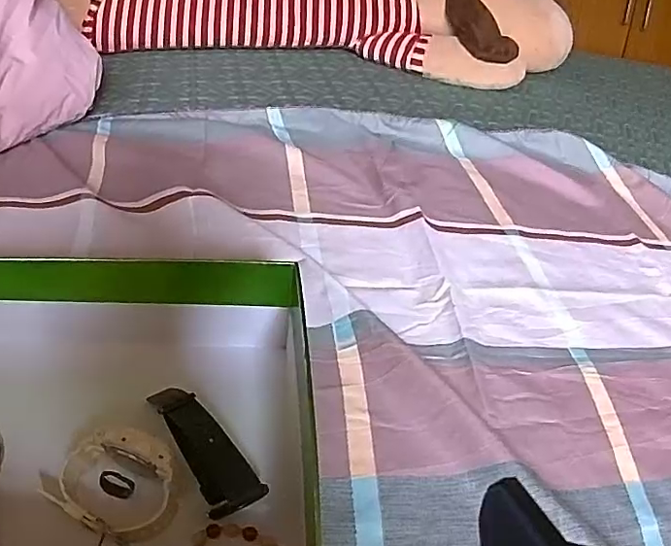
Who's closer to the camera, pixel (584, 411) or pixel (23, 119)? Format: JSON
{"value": "pixel (584, 411)"}
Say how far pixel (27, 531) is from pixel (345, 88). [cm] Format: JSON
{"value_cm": 69.0}
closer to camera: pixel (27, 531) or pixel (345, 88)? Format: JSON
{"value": "pixel (27, 531)"}
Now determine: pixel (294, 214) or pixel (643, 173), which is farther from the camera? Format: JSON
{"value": "pixel (643, 173)"}
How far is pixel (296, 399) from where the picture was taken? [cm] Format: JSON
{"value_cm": 33.2}
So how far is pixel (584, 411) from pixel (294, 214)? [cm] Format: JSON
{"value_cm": 29.8}
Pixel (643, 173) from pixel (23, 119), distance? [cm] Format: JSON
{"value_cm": 73.4}
